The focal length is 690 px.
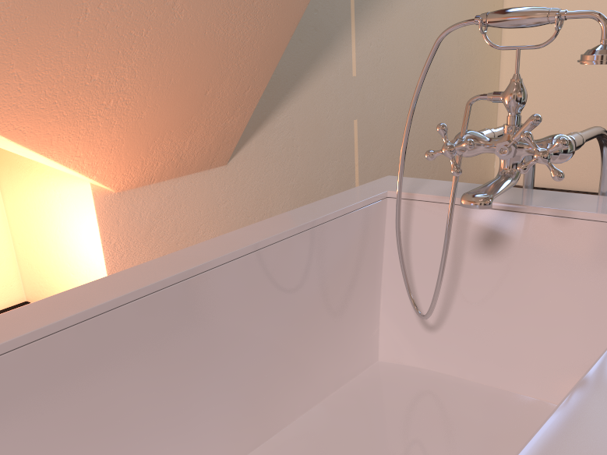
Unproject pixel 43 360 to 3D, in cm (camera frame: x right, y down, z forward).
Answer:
(-35, 18, 90)

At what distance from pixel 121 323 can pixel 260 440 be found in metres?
0.41

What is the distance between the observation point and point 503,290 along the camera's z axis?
141cm

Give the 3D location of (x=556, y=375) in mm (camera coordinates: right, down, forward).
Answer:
(494, 288, 1345)

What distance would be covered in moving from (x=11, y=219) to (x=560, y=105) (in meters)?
3.14

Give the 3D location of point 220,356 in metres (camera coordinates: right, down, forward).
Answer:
(-0.14, 0.22, 1.17)

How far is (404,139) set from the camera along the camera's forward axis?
132 centimetres

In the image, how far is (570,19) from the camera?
4004 mm

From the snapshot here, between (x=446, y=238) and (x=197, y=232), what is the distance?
1363mm

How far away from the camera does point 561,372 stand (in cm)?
134

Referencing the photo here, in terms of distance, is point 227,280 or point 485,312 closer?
point 227,280

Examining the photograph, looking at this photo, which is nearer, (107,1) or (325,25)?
(107,1)

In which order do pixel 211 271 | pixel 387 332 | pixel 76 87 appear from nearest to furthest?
pixel 211 271, pixel 387 332, pixel 76 87

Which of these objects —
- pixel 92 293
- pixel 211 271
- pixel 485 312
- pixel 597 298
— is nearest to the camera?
pixel 92 293

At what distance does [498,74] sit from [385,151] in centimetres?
132

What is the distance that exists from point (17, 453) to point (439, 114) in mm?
3225

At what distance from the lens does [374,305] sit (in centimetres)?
156

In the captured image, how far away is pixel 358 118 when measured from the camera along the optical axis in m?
3.18

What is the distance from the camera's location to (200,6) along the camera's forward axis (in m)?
1.80

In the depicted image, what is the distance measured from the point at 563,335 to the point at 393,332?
1.21 ft

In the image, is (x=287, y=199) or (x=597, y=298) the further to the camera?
(x=287, y=199)

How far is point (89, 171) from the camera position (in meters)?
1.98

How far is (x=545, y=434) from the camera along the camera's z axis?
2.00 feet
